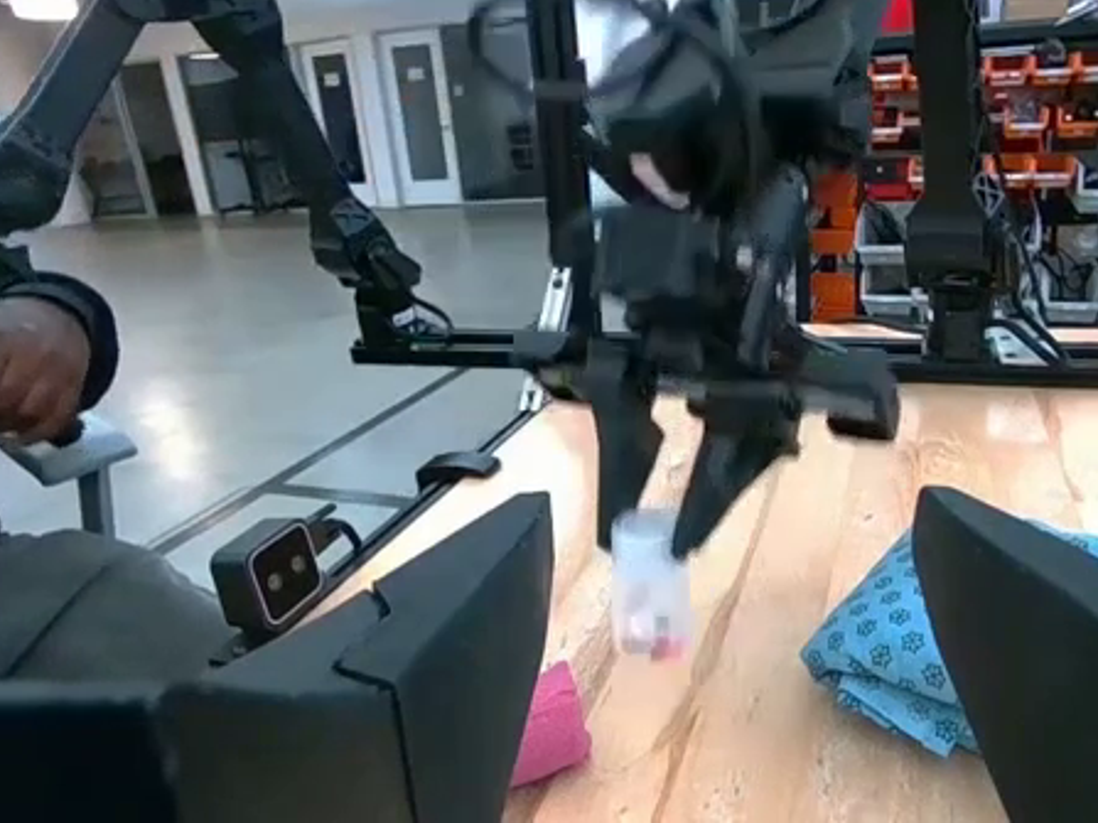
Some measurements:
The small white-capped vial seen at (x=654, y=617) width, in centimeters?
It's about 3 cm across.
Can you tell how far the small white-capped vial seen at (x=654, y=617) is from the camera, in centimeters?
I'd estimate 34 cm.
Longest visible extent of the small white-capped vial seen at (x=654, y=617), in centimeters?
I'd say 6 cm.
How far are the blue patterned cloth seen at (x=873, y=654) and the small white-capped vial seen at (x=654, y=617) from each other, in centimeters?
Close to 9 cm.
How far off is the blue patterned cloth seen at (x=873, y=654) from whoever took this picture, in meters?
The blue patterned cloth seen at (x=873, y=654) sits about 0.32 m away.
